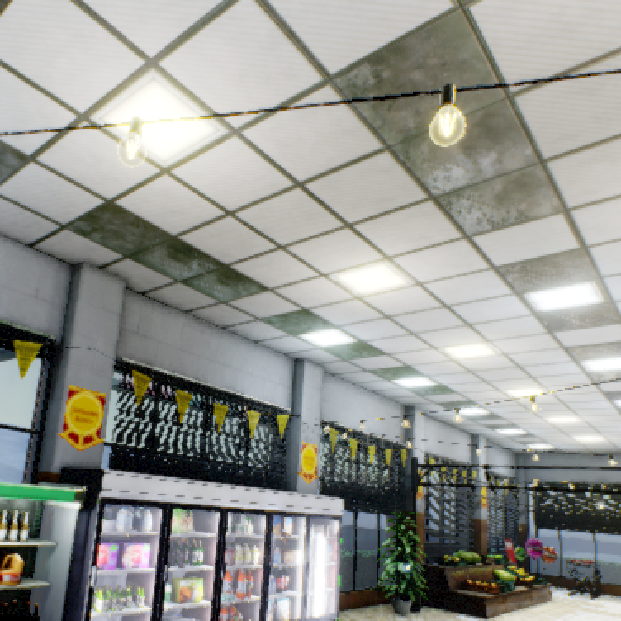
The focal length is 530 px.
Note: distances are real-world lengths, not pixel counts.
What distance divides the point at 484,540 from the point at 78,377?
15629 millimetres

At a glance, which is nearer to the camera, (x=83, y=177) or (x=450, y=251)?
(x=83, y=177)

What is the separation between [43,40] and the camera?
12.0 feet

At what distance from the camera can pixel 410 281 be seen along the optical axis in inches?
283

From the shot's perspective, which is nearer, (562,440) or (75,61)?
(75,61)

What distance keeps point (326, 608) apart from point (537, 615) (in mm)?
7224

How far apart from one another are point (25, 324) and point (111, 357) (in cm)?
118

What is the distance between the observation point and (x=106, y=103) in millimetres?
4192

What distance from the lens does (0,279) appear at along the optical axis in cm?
600

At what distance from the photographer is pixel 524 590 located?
567 inches

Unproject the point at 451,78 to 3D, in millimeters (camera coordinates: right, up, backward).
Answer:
(904, 1529, -4088)

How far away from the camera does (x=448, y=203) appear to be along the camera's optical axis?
5520 millimetres

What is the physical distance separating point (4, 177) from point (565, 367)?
9.72 metres

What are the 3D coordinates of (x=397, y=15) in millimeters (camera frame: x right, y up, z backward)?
(471, 1730, -3619)

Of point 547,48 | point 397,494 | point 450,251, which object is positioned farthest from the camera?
point 397,494

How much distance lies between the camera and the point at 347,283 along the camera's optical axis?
286 inches

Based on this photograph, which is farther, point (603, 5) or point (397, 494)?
point (397, 494)

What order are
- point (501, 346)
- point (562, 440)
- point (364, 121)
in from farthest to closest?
1. point (562, 440)
2. point (501, 346)
3. point (364, 121)

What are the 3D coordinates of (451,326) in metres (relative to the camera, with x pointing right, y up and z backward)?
(2.10, -0.32, -8.68)

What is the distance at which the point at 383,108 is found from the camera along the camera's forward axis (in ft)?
14.2

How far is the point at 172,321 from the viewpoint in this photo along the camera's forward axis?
8.21 metres

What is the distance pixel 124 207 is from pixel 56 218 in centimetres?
91

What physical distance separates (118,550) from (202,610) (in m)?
1.75
